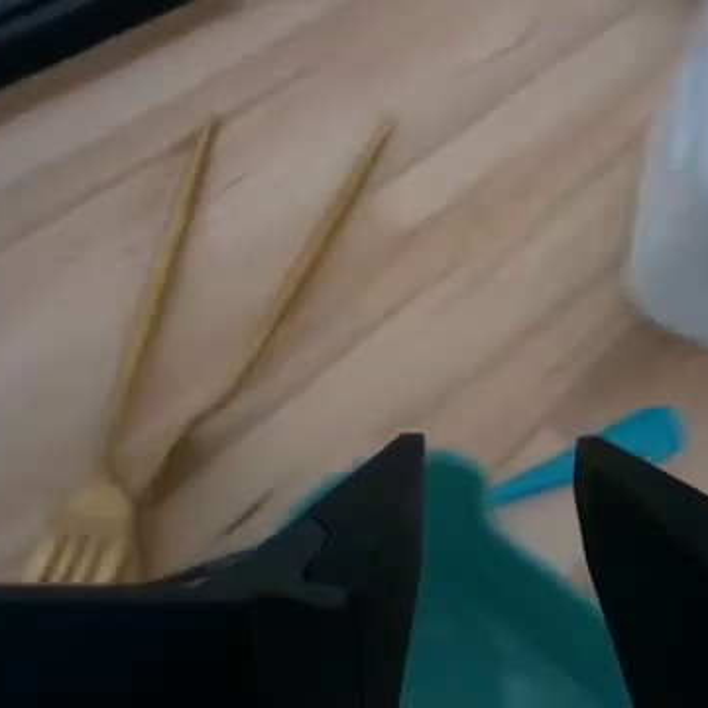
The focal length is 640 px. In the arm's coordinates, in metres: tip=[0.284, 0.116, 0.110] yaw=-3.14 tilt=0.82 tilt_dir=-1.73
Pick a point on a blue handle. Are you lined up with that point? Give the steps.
Blue handle: pixel (646, 433)
Where the gripper would land if lowered straight down: (423, 568)
Gap right in the image ≈ 0.084 m
Gap up in the image ≈ 0.051 m
Image right, in the arm's axes = (cos(yaw), sin(yaw)) = (cos(-3.14), sin(-3.14)) = (-1.000, -0.002)
Image up, in the arm's axes = (-sin(yaw), cos(yaw)) = (0.002, -1.000)
Move = gap right · image right + gap up · image up = 0.084 · (-1.000, -0.002) + 0.051 · (0.002, -1.000) = (-0.084, -0.051) m
Target = tip + move = (0.284, 0.116) + (-0.084, -0.051) = (0.200, 0.065) m
Distance to move = √((-0.084)² + (-0.051)²) = 0.098 m
Lined up (within 0.02 m)? 0.098 ≥ 0.02, so no
